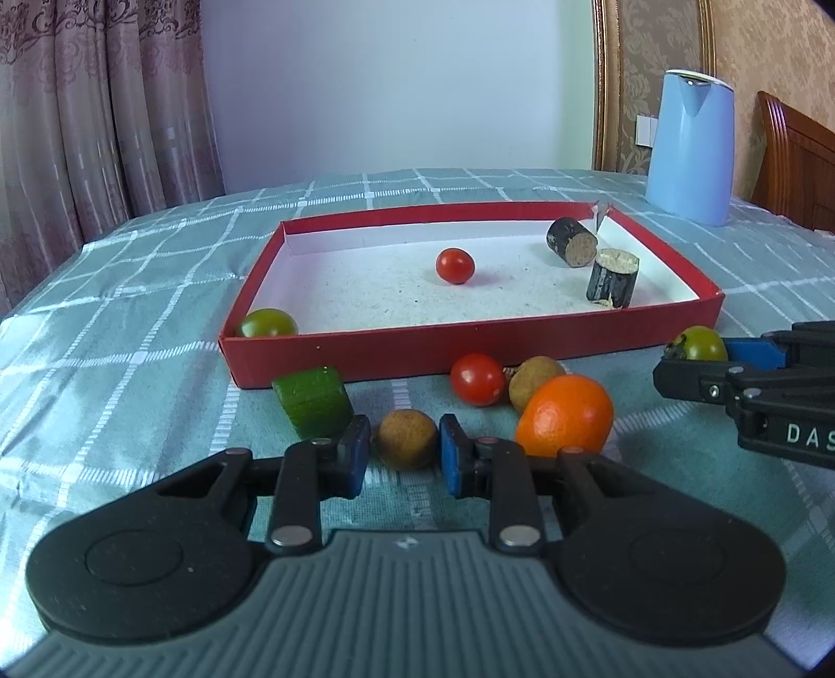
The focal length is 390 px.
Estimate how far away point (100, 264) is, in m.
0.393
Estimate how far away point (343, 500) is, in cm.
14.1
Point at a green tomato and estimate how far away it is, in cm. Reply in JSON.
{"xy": [700, 344], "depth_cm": 14.4}
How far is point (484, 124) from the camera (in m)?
1.011
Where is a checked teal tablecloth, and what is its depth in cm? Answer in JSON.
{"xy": [131, 324], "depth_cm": 26.0}
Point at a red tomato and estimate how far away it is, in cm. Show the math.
Pixel: (455, 265)
Edges: (436, 266), (475, 266)
Apparent span = 475 − 436 = 39 px
Real span ≈ 2.8 cm
Depth = focal length × real span / apparent span = 390 × 2.8 / 39 = 28.0 cm
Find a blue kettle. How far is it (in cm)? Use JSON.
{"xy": [692, 146], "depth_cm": 39.9}
